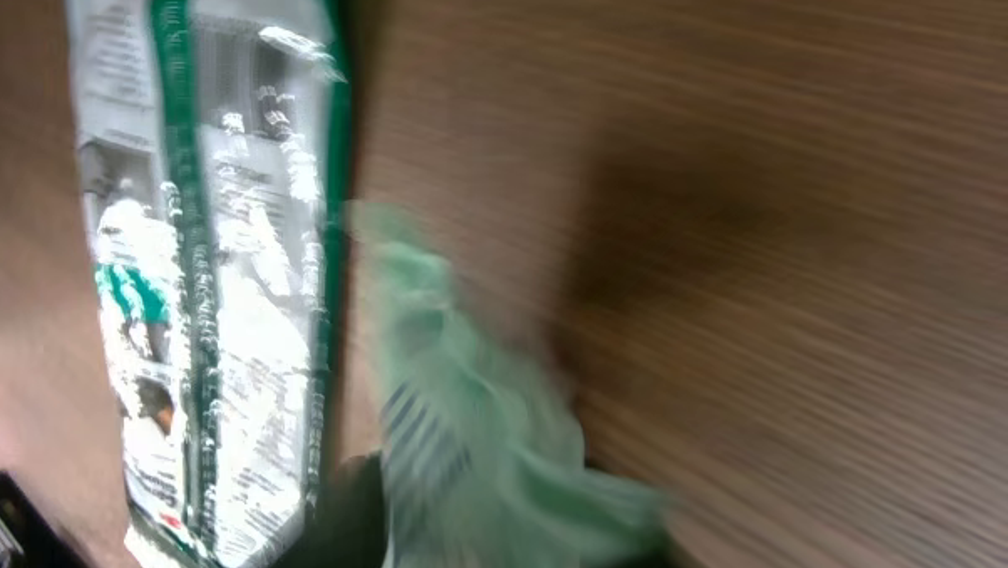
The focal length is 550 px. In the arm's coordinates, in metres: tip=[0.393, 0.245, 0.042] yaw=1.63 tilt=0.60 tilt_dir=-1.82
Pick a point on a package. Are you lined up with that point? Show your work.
Package: at (210, 82)
Going straight down, the gripper lands at: (579, 384)
Gap right in the image ≈ -0.117 m
Gap up in the image ≈ 0.076 m
Image right, in the arm's axes = (cos(yaw), sin(yaw)) = (cos(1.63), sin(1.63)) = (-0.059, 0.998)
Image up, in the arm's axes = (-sin(yaw), cos(yaw)) = (-0.998, -0.059)
Move = gap right × image right + gap up × image up = -0.117 × (-0.059, 0.998) + 0.076 × (-0.998, -0.059) = (-0.069, -0.121) m
New position = tip + move = (0.393, 0.245) + (-0.069, -0.121) = (0.324, 0.124) m
Distance to move = √((-0.069)² + (-0.121)²) = 0.139 m
Lined up (within 0.02 m)? 0.139 ≥ 0.02, so no
